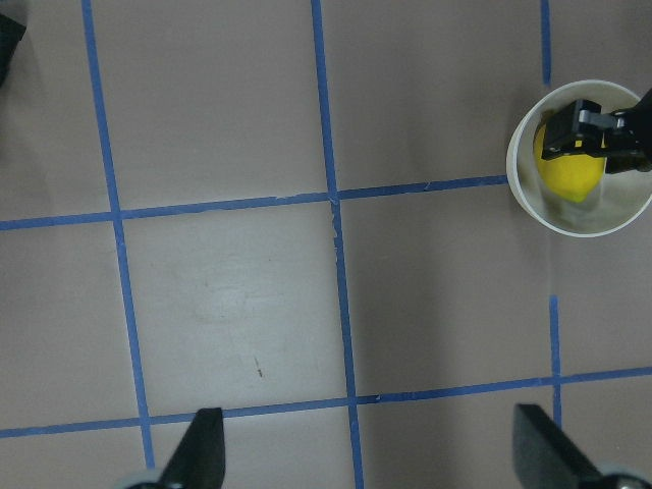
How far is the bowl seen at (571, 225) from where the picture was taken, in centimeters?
48.6cm
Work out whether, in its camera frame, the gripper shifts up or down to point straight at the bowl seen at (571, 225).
Up
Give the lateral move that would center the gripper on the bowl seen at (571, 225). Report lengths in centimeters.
23.4cm right
